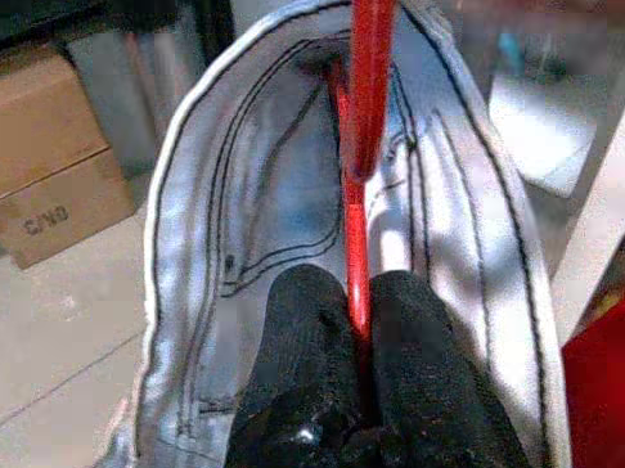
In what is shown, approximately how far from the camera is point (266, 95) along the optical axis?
12.8 centimetres

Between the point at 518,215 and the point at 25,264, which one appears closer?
the point at 518,215

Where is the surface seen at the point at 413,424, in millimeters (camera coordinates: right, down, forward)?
(12, 23, 60)

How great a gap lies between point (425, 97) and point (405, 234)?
32mm

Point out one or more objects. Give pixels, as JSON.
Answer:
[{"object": "red hanger", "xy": [363, 106]}]

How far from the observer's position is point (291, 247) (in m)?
0.15

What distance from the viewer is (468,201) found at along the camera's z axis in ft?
0.37

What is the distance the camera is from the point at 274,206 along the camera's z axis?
0.15 meters

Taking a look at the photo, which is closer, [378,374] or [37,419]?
[378,374]

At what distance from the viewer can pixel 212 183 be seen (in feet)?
0.44

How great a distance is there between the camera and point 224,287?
14.5 centimetres

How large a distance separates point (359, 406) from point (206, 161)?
82mm

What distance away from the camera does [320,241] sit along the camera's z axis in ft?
0.49

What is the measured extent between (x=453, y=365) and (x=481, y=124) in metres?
0.06

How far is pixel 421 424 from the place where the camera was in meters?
0.06

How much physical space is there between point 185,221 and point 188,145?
2.1 cm

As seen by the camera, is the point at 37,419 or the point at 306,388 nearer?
the point at 306,388

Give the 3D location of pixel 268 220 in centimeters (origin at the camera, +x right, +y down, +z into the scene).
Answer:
(-1.3, -0.4, 14.8)
